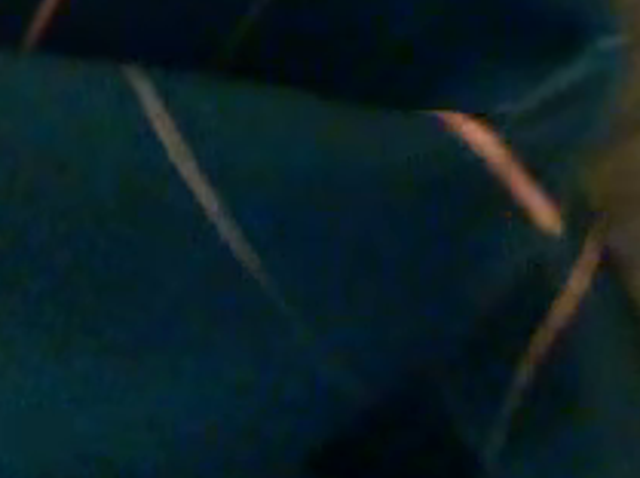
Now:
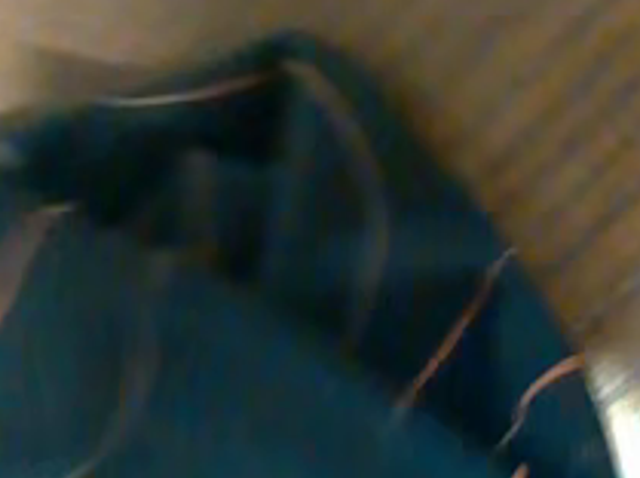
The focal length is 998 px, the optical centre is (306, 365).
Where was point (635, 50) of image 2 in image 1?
out of view
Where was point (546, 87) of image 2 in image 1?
out of view
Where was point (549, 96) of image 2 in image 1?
out of view
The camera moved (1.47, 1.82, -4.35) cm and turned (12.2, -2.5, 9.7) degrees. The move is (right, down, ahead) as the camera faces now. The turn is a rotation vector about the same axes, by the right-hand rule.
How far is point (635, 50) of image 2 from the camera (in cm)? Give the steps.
Same point in image 1: out of view, so can't triangulate
Depth ≈ 11.6 cm
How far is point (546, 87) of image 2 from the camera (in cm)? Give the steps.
Same point in image 1: out of view, so can't triangulate
Depth ≈ 12.0 cm
